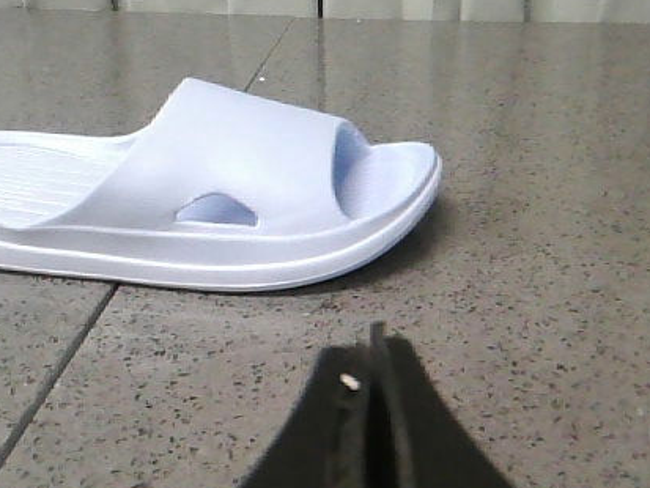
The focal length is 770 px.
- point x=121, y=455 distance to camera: 23 centimetres
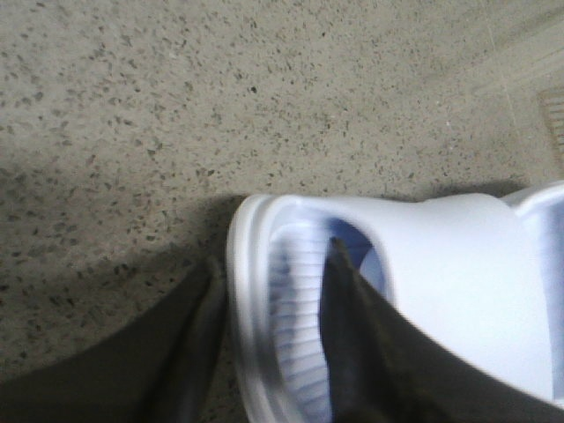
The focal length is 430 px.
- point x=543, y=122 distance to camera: 40 centimetres
